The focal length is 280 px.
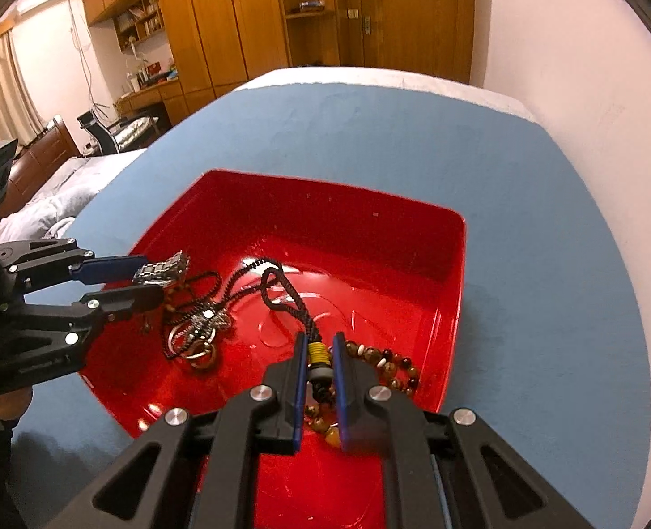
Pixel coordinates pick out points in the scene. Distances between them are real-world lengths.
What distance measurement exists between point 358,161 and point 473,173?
0.555 ft

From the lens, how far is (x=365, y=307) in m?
0.220

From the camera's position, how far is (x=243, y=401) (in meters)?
0.070

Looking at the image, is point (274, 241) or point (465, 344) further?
point (274, 241)

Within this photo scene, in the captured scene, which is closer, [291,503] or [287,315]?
[291,503]

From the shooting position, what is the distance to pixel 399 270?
240 millimetres

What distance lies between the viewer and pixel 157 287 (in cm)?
14.8

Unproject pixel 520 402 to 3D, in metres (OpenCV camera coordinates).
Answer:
(0.154, 0.105, 0.154)

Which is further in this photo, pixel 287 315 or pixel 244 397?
pixel 287 315

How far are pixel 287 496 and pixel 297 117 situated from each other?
574mm

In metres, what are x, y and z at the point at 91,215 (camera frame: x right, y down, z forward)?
(-0.442, -0.098, 0.374)

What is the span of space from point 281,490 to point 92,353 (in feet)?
0.593

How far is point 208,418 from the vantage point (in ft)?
0.224

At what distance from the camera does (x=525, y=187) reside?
1.054ft

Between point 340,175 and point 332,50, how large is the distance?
204.5 centimetres

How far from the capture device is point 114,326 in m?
0.179

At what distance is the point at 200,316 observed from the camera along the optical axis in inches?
8.42

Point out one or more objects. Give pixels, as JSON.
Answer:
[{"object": "bed", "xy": [50, 205]}]
